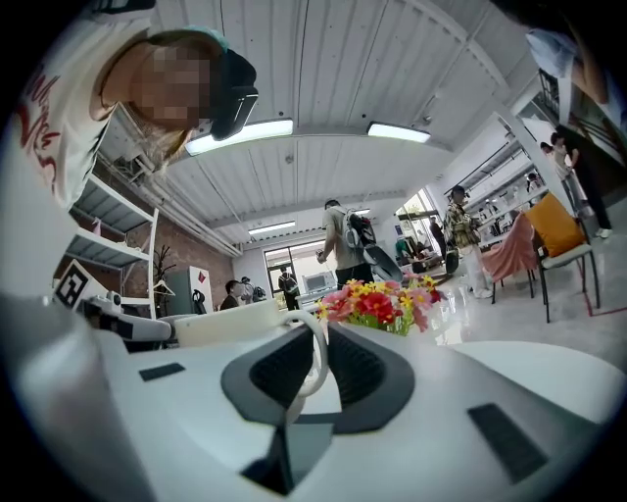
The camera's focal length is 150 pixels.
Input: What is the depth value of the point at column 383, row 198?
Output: 393 centimetres
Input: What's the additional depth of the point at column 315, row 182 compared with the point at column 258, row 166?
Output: 82 centimetres
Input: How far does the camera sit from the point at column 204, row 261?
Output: 305 centimetres
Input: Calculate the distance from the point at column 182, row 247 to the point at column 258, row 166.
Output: 217 centimetres
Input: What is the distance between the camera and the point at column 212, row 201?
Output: 255 centimetres
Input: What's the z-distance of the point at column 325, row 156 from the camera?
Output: 234 centimetres
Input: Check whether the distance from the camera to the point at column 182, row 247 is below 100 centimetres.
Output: Nope
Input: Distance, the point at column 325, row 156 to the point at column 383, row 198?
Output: 237 centimetres
